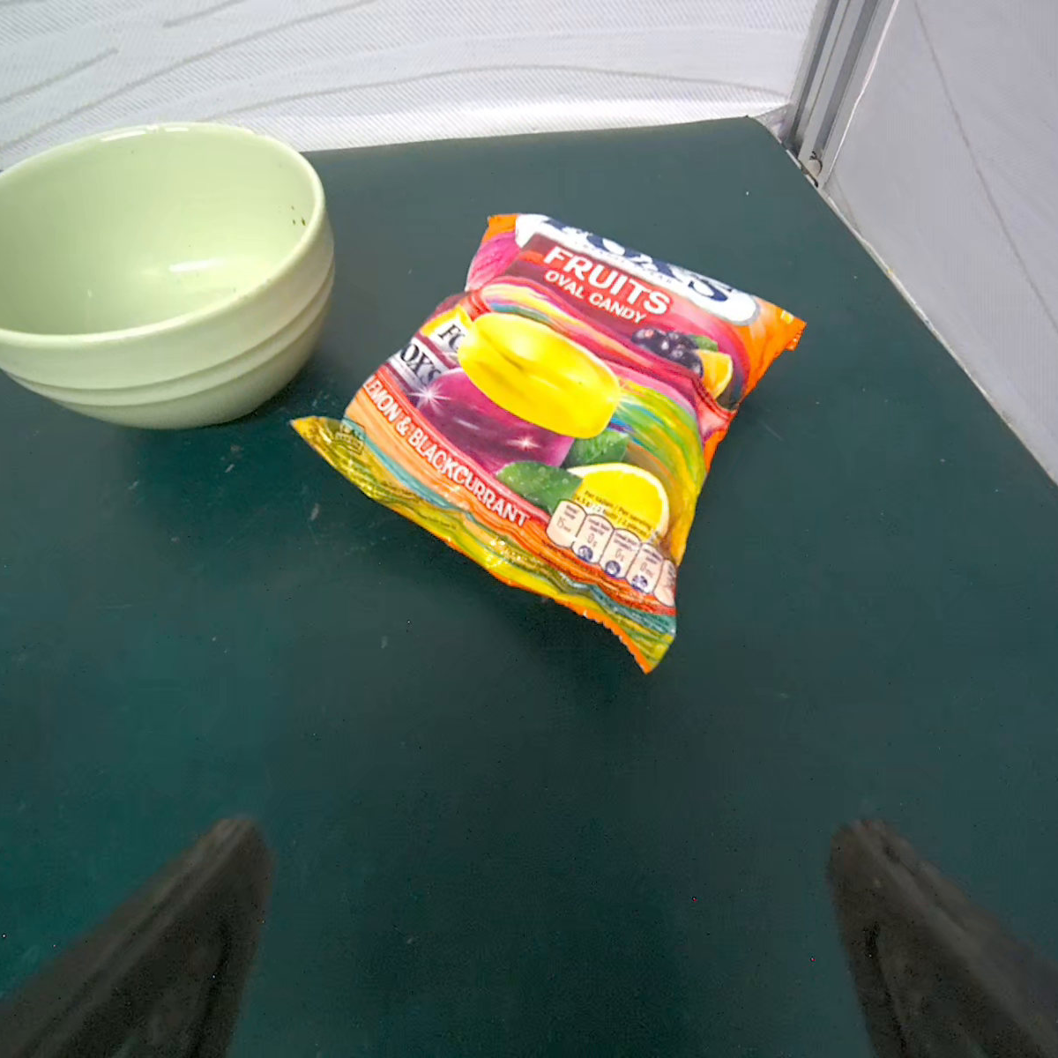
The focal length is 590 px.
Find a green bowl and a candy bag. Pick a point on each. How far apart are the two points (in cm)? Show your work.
Green bowl: pixel (128, 270), depth: about 23.6 cm
Candy bag: pixel (533, 431), depth: about 18.3 cm
Gap across the image: about 17.6 cm
Depth gap = 23.6 - 18.3 = 5.3 cm
Distance = sqrt(gap across the image^2 + depth gap^2) = sqrt(17.6^2 + 5.3^2) = 18.4 cm
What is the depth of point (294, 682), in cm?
18.0
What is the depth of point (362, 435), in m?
0.19
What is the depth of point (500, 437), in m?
0.18
